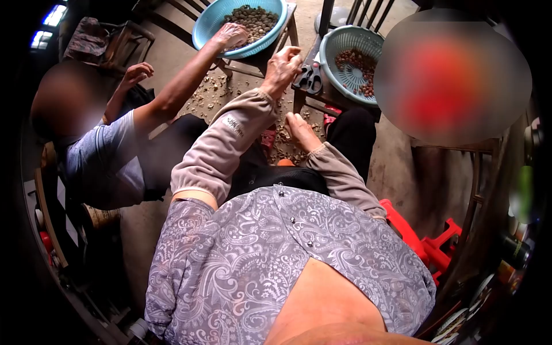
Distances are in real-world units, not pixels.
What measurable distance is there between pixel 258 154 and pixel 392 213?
71.0 cm

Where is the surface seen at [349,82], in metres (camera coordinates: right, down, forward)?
(0.247, -0.282, 0.491)

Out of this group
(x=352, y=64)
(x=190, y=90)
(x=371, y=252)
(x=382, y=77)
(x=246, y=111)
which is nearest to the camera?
(x=371, y=252)

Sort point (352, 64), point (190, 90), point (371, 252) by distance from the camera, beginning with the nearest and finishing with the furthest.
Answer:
point (371, 252), point (190, 90), point (352, 64)

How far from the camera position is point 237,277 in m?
0.167

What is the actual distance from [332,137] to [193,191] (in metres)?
0.358

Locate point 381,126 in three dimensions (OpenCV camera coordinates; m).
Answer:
(0.570, -0.224, 0.793)

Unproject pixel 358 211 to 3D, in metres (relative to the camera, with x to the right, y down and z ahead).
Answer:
(0.157, 0.078, 0.295)

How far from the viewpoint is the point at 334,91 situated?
1.679 ft

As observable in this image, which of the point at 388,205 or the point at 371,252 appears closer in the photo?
the point at 371,252

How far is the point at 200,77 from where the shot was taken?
1.306 ft

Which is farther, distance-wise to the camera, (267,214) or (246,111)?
(246,111)

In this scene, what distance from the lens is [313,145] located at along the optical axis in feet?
1.419

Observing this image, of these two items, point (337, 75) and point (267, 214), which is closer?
point (267, 214)

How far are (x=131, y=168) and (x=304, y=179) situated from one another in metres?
0.598

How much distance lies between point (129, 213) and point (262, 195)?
4.379 ft

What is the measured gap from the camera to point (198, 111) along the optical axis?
934 mm

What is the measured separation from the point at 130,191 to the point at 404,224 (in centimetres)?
114.1

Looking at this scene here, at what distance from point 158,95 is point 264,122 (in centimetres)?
27.9

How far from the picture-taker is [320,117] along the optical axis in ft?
2.810

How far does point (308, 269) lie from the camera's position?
19.1cm

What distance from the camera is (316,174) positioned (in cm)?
41.6

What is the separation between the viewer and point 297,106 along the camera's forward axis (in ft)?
2.310
